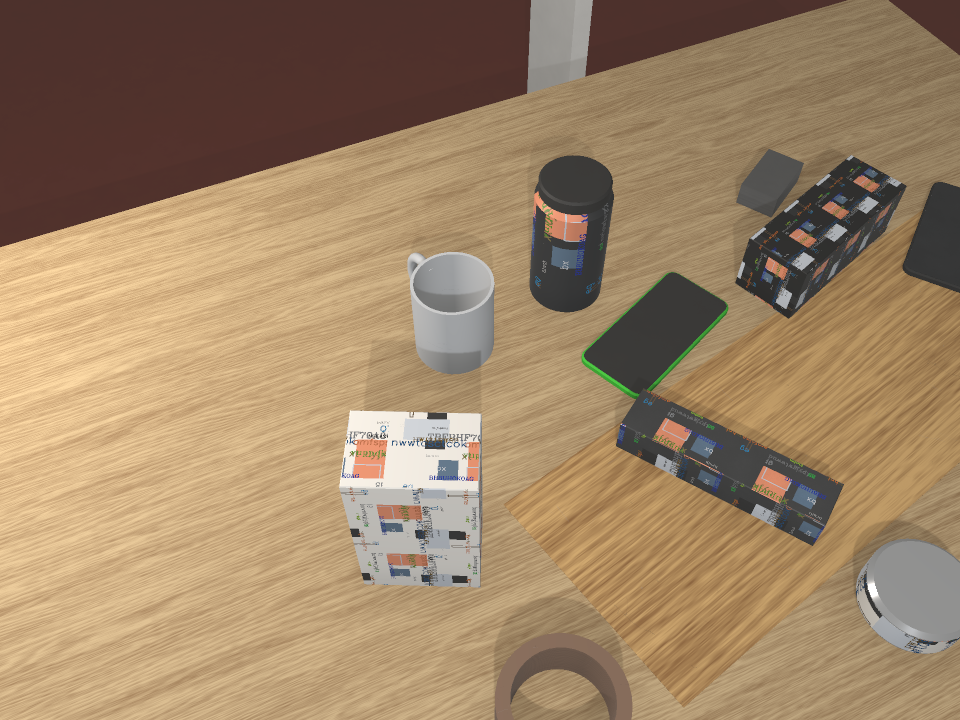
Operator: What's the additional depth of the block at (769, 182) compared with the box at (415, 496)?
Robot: 37.3 cm
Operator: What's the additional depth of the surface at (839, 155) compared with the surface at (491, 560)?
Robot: 30.5 cm
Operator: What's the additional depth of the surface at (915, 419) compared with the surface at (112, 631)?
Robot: 11.6 cm
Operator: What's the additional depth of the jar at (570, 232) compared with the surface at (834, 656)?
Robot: 11.6 cm
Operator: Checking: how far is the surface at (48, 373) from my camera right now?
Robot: 88.9 cm
